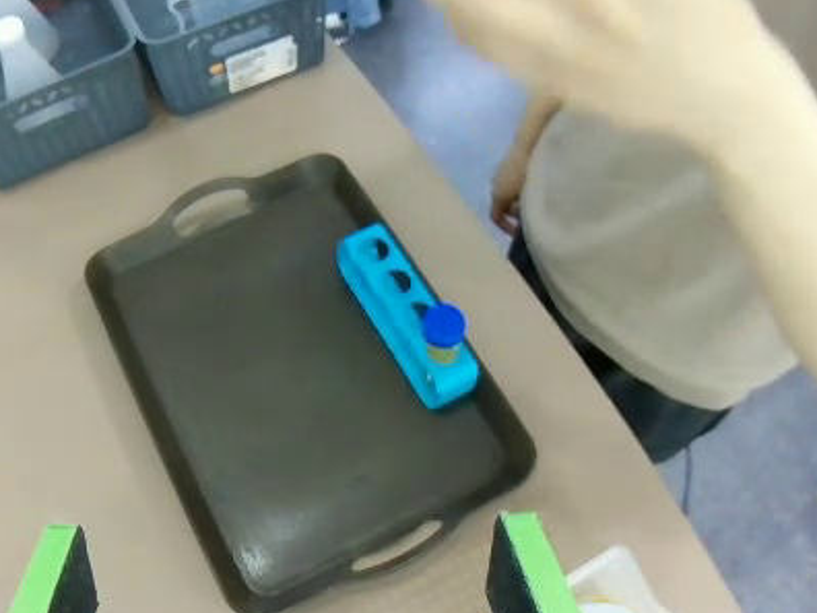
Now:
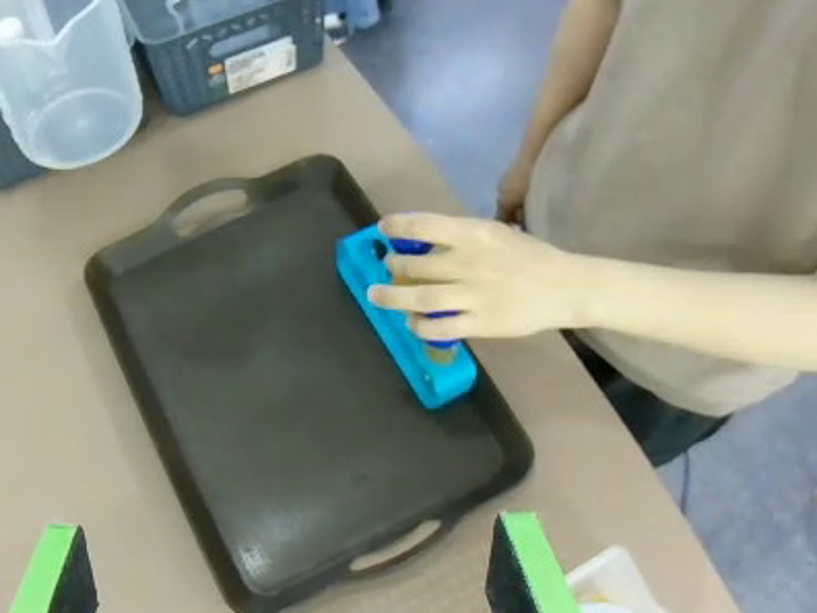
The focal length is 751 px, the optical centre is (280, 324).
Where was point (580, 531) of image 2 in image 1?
[581, 531]
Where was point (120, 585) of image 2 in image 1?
[121, 584]
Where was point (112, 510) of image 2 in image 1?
[112, 510]
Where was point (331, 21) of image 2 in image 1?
[332, 21]
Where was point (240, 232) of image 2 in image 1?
[241, 231]
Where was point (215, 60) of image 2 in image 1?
[216, 60]
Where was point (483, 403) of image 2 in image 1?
[485, 403]
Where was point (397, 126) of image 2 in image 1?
[398, 126]
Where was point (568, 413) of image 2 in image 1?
[569, 413]
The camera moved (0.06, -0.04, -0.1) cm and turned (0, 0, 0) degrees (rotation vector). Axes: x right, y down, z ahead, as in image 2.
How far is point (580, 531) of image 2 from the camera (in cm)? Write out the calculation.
Same point in image 1: (581, 531)
Lens distortion: too large to triangulate
Depth by eye ~ 59.5 cm
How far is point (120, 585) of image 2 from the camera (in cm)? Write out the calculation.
Same point in image 1: (121, 584)
Lens distortion: too large to triangulate
Depth by eye ~ 61.1 cm
